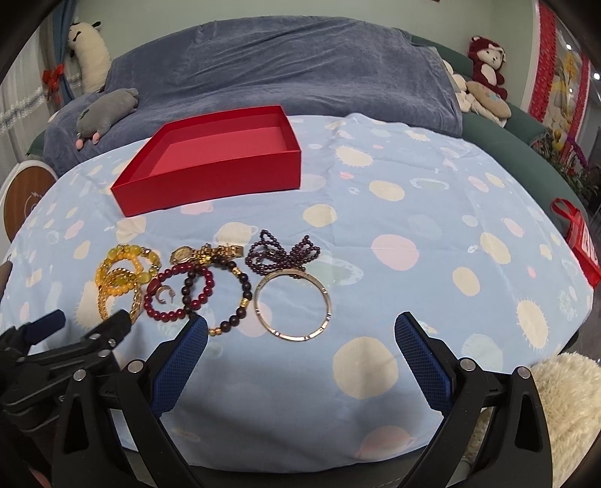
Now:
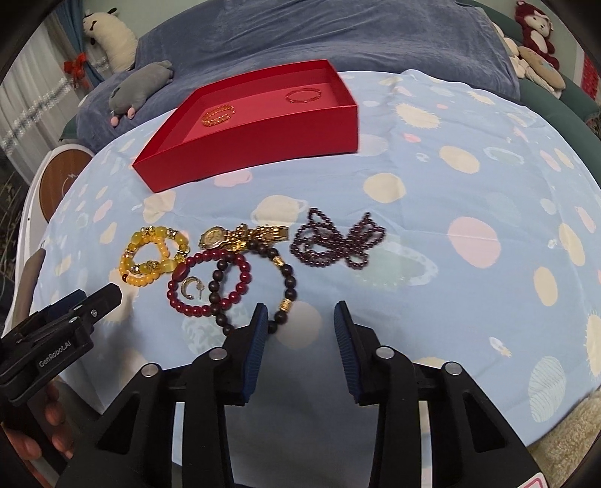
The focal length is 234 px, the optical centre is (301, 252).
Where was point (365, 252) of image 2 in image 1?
[303, 265]
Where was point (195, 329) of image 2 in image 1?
[169, 326]
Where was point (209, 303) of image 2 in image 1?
[182, 305]
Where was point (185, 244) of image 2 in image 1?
[157, 260]
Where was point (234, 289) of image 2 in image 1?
[202, 292]
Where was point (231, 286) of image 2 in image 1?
[199, 291]
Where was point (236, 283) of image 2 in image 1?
[203, 288]
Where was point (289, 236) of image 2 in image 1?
[244, 253]
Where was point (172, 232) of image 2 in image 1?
[145, 250]
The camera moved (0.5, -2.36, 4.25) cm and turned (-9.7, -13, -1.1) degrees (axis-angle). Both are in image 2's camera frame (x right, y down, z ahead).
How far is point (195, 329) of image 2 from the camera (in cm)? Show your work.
Match in image 1: (169, 326)
Lens distortion: too large to triangulate
Depth by eye ≈ 13.9 cm
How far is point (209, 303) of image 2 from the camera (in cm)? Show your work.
Match in image 1: (182, 305)
Lens distortion: too large to triangulate
Depth by eye ≈ 14.9 cm
